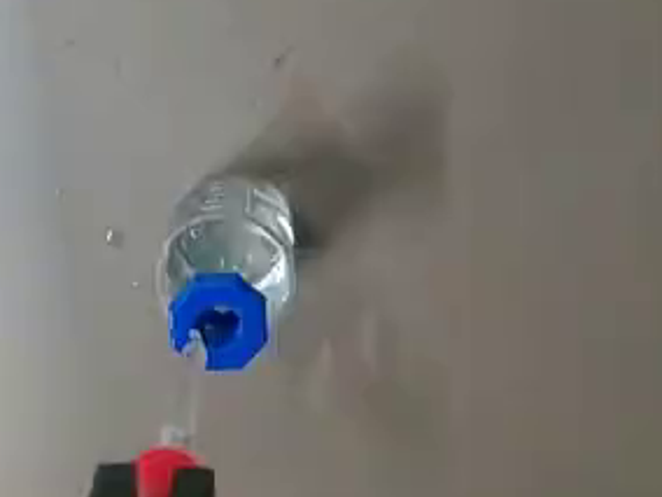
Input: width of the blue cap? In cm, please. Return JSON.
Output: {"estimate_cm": 3.3}
